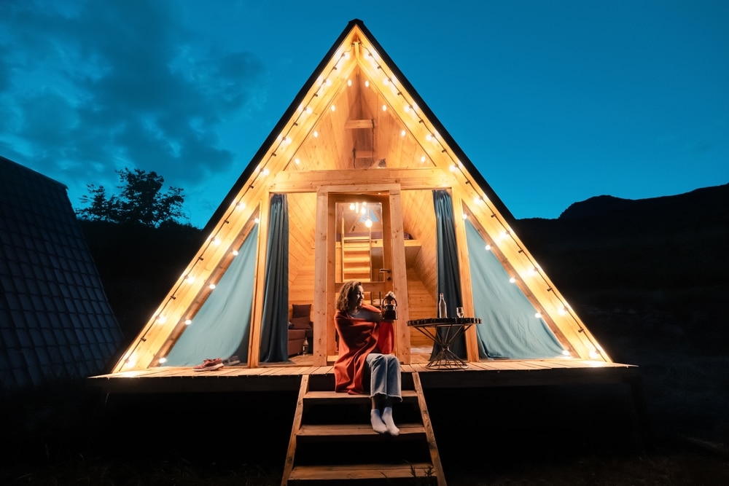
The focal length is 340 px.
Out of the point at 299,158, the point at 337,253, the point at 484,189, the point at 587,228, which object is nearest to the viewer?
the point at 484,189

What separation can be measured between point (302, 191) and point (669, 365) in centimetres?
889

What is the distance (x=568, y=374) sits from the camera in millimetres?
3562

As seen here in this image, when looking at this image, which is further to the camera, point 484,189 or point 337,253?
point 337,253

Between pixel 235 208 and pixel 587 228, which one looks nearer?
pixel 235 208

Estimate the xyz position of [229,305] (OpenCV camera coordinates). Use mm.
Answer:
(-2044, 953, 5125)

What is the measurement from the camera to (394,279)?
15.4ft

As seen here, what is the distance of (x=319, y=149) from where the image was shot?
6199mm

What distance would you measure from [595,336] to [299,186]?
4565mm

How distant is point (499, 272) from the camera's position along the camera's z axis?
5160 mm

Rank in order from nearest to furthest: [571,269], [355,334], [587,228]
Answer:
[355,334] < [571,269] < [587,228]

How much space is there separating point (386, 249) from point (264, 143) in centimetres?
235

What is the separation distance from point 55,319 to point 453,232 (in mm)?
7790

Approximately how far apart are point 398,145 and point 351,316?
4.00 m

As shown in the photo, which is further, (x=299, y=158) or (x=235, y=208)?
(x=299, y=158)

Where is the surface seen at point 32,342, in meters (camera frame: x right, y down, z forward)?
(-5.85, 1.75, 5.94)

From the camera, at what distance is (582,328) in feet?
14.3

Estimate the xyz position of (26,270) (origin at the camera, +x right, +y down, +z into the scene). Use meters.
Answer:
(-6.60, 0.54, 6.59)

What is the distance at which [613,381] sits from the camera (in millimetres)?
3582

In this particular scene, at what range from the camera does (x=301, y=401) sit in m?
3.20

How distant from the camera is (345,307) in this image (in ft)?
11.8

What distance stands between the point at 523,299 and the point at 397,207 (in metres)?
2.34

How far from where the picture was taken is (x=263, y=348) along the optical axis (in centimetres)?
464
